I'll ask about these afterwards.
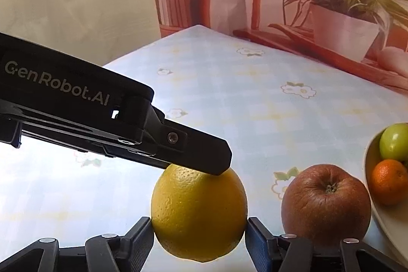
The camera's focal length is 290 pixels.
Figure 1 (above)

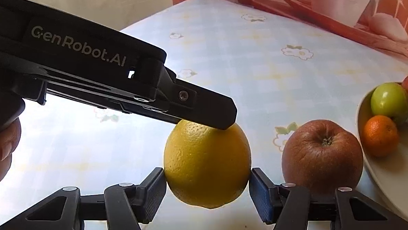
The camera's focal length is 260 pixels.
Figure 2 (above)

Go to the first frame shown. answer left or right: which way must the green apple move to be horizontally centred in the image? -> left
